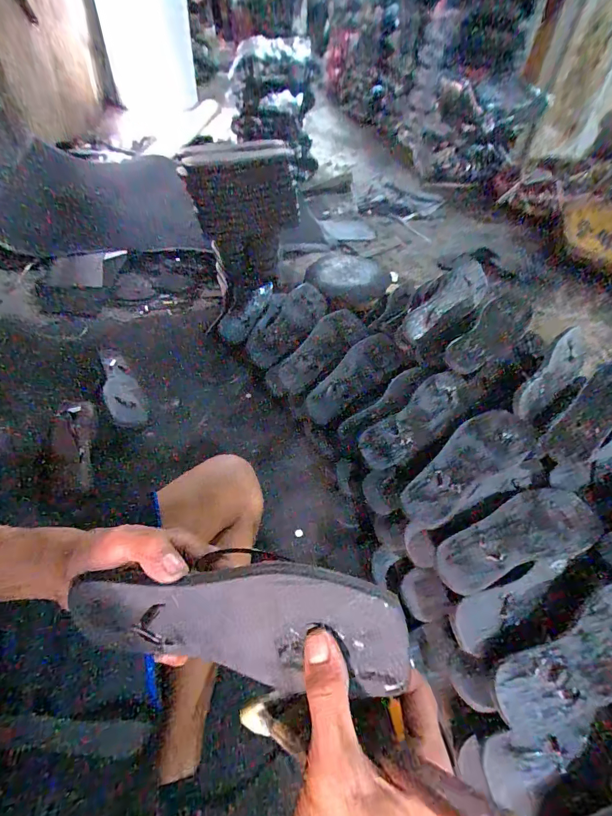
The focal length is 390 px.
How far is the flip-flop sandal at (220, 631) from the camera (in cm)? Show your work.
Opposite edges: (72, 620), (407, 631)
Real size ≈ 23.5 cm
Apparent size = √((407 − 72)² + (631 − 620)²) = 335 px
Distance = focal length × real size ÷ apparent size = 390 × 23.5 ÷ 335 = 27.4 cm
